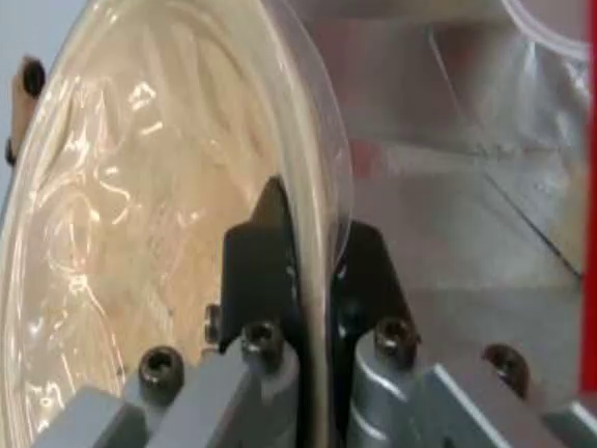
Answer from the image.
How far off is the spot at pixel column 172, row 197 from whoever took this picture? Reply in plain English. It's about 0.188m away.
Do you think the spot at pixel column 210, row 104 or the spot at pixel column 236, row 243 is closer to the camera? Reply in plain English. It looks like the spot at pixel column 236, row 243 is nearer.
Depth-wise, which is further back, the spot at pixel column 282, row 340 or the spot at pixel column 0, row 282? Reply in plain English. The spot at pixel column 0, row 282 is more distant.
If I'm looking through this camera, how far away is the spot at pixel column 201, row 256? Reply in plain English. 0.183m or so.
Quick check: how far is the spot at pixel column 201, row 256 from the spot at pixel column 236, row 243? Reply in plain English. About 0.070m apart.
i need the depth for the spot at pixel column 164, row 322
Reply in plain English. 0.187m from the camera.
